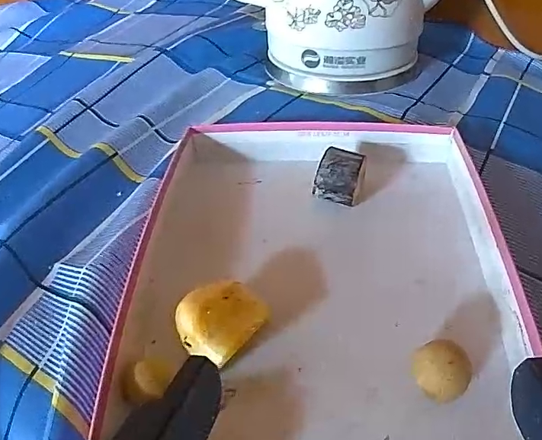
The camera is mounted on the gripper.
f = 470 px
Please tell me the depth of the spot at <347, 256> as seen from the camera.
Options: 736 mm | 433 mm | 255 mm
255 mm
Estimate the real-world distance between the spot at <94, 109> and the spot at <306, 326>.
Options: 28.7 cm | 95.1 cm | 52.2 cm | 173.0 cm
28.7 cm
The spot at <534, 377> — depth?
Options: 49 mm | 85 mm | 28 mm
85 mm
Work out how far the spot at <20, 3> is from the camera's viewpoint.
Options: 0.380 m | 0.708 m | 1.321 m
0.708 m
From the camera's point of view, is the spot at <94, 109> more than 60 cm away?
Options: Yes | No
No
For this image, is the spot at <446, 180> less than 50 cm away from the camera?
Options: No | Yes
Yes
